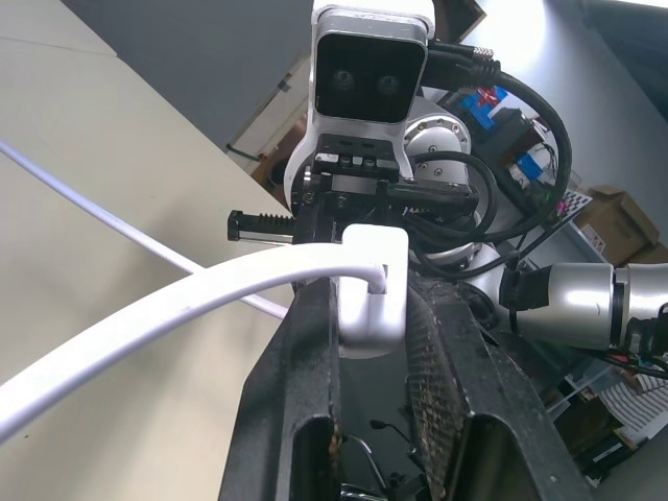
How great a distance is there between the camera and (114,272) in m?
0.267

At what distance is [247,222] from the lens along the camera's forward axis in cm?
19.2

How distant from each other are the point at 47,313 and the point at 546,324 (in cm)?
32.1

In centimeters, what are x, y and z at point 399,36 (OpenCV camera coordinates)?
(2.2, -7.4, 13.9)

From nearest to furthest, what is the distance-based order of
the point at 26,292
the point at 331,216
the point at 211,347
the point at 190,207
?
the point at 331,216
the point at 26,292
the point at 211,347
the point at 190,207

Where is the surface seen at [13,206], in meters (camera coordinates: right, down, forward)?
(-0.193, -0.028, 0.244)

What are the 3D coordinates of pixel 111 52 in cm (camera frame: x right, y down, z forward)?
(-31.4, -28.1, 57.2)

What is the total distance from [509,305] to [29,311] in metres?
0.311

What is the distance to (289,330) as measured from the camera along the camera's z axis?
0.072 metres

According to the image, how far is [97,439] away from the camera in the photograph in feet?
0.611

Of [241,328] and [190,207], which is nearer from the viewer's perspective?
[241,328]

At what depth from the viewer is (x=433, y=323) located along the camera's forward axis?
7.2cm

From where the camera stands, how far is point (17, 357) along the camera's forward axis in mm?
187

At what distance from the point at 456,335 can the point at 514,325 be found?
27.9 cm

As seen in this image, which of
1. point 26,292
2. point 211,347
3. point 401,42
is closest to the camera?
point 401,42

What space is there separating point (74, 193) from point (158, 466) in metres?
0.138

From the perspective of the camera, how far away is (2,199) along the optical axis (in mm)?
242

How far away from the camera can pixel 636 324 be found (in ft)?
0.886

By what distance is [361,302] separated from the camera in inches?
3.35

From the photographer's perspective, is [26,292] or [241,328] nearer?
[26,292]

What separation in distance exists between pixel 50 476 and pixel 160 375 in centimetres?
7.7

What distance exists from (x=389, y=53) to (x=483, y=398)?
124 millimetres
